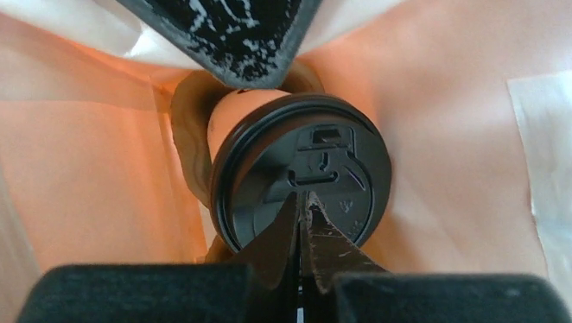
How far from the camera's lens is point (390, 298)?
0.104 feet

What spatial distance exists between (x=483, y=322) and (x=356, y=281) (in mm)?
11

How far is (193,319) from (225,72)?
0.051 meters

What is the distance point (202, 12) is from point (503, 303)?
0.055 metres

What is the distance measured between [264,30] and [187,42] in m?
0.013

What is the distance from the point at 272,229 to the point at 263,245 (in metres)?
0.012

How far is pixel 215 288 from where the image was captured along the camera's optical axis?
33 millimetres

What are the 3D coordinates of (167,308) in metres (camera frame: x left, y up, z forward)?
(0.010, -0.012, 0.032)

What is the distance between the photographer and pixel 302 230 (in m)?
0.104

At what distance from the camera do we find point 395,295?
32 mm

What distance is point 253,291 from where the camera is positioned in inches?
1.41

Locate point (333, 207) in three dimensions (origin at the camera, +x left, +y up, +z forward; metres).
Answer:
(-0.022, -0.021, 0.170)

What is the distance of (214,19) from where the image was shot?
6.1cm

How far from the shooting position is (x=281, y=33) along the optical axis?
6.5cm

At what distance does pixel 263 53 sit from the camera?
2.72 inches

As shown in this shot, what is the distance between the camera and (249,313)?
0.034 meters

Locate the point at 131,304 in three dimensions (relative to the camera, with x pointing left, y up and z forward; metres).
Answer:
(0.013, -0.012, 0.032)
